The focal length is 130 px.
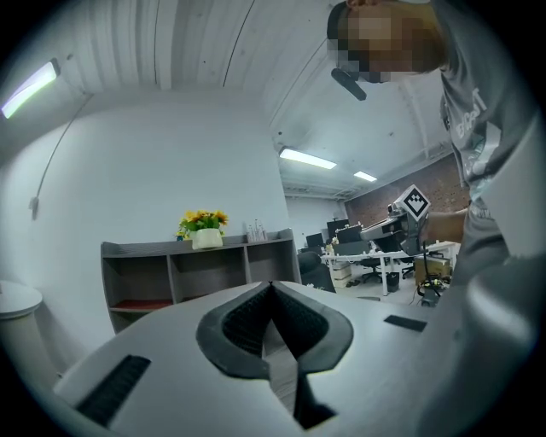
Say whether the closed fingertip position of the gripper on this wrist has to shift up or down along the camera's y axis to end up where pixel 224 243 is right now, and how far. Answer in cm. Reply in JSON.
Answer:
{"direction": "down", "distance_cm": 6.7}

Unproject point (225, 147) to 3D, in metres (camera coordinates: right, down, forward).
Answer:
(-0.298, -0.456, 0.738)

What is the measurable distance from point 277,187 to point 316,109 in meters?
1.512

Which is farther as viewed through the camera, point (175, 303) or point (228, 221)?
point (228, 221)

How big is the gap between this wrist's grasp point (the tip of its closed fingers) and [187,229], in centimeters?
48.4

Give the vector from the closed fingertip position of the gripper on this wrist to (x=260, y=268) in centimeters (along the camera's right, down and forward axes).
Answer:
(-6.8, 20.7, 53.3)

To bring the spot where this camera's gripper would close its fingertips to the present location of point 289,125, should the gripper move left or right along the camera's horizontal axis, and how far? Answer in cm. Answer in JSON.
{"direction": "right", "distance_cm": 24.8}

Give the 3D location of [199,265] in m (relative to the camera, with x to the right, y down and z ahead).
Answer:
(-0.329, 0.211, 0.518)

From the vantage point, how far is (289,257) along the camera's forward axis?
2.143ft

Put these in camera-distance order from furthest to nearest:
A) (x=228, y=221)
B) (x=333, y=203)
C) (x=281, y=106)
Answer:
(x=333, y=203)
(x=281, y=106)
(x=228, y=221)

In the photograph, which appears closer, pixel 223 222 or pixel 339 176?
pixel 223 222

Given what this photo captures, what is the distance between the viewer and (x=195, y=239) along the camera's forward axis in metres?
0.453

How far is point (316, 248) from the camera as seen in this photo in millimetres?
3080

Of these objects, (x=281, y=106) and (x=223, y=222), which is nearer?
(x=223, y=222)

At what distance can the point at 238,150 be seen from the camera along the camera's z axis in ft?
2.530

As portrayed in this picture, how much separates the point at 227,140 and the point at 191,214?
1.927 ft

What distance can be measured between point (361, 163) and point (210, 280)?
3929 mm

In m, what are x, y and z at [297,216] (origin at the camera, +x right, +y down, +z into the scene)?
(0.758, -0.061, 3.856)

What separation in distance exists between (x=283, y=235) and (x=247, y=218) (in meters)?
0.217

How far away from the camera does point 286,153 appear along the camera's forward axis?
5.317 ft

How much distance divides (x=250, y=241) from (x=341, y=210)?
531.8 cm

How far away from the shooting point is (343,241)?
7.995 feet

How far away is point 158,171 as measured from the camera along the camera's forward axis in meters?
0.525

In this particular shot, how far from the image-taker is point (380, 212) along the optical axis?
398.0 centimetres

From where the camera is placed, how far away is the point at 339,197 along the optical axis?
4.685 meters

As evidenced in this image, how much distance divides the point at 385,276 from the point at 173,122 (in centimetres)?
311.3

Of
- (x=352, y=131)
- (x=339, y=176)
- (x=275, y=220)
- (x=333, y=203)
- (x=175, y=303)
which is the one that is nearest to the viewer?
(x=175, y=303)
